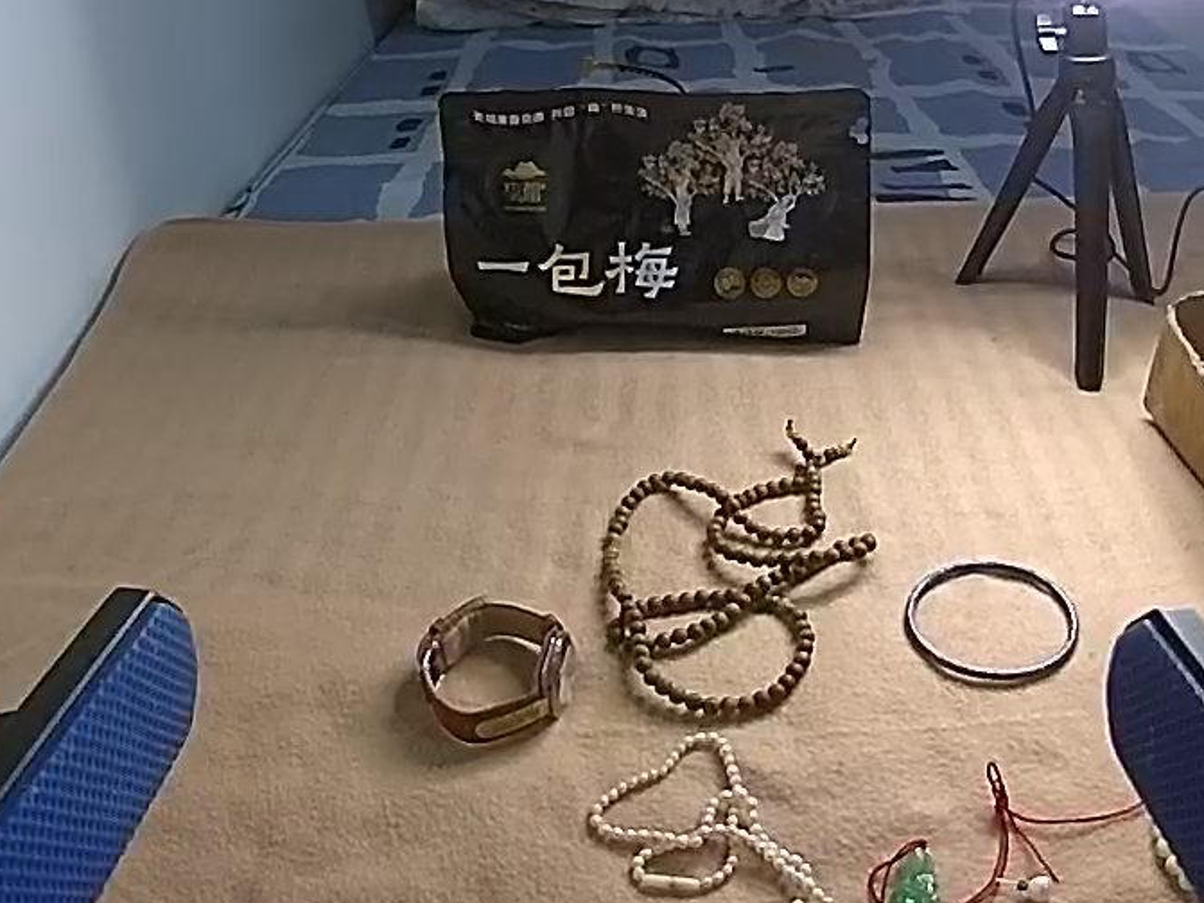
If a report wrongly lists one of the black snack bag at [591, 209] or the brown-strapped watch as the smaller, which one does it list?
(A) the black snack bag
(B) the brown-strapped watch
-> A
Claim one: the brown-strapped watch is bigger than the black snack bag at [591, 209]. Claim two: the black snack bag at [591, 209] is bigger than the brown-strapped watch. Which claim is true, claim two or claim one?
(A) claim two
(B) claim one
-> A
